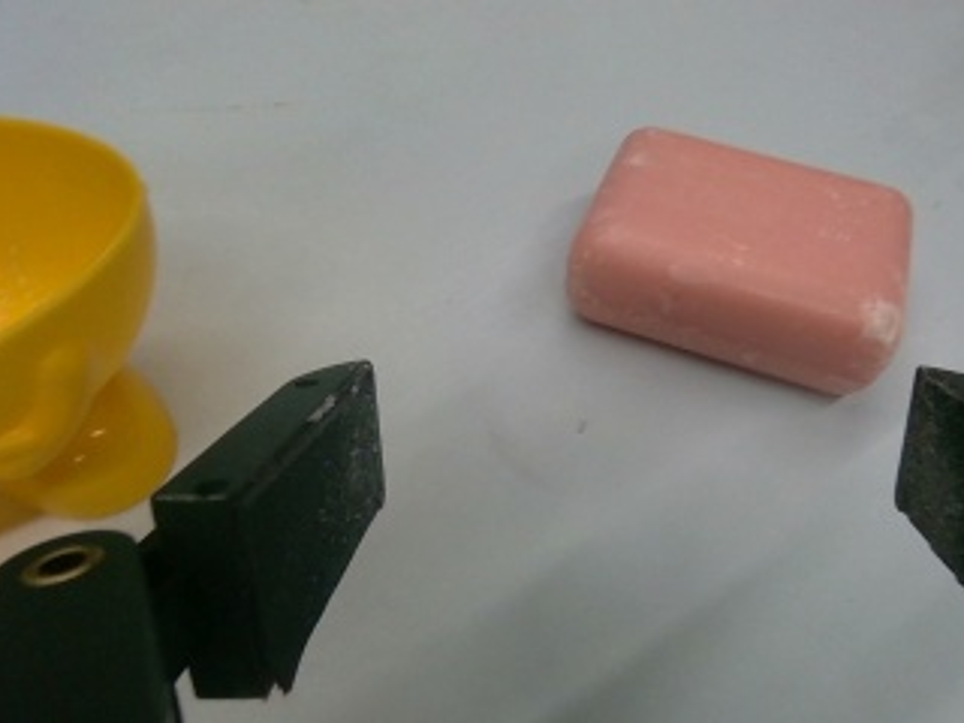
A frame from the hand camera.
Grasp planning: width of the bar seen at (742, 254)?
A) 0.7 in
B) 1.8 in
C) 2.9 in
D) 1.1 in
C
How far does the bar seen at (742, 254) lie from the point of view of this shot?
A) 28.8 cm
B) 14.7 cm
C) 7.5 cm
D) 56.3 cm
B
